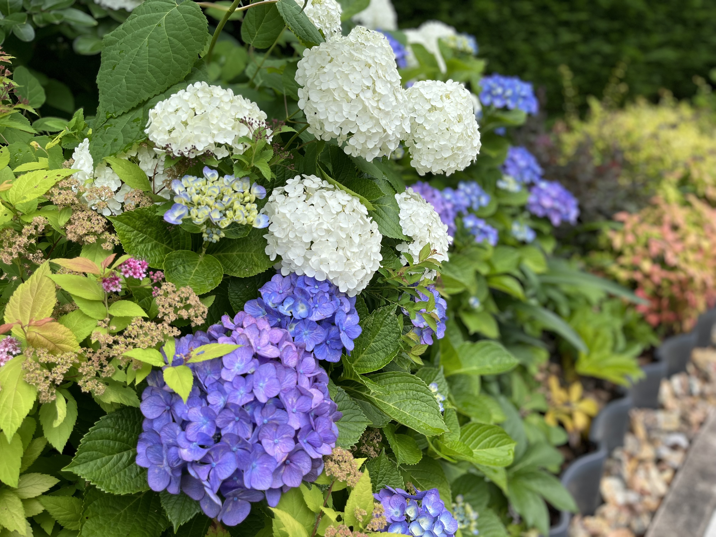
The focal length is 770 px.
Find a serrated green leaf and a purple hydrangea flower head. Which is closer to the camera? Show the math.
Serrated green leaf: pixel (112, 453), depth ≈ 74.7 cm
Purple hydrangea flower head: pixel (508, 94), depth ≈ 143.9 cm
Depths: 74.7 < 143.9
Closer: serrated green leaf
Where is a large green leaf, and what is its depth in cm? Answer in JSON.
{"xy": [404, 401], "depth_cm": 83.5}
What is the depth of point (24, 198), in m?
0.785
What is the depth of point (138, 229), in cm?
81.7
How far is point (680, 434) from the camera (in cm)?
179.4
